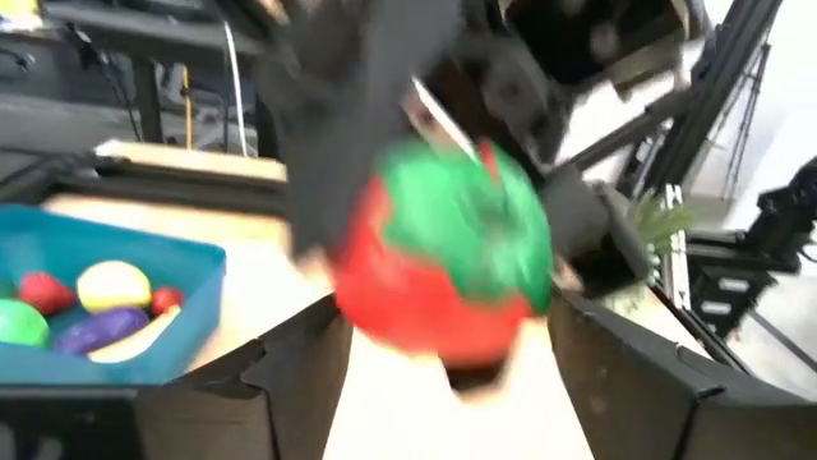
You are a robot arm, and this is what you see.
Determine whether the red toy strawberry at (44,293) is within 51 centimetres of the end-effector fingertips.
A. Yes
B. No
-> A
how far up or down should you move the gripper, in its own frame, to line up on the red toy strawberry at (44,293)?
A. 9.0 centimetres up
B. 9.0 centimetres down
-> B
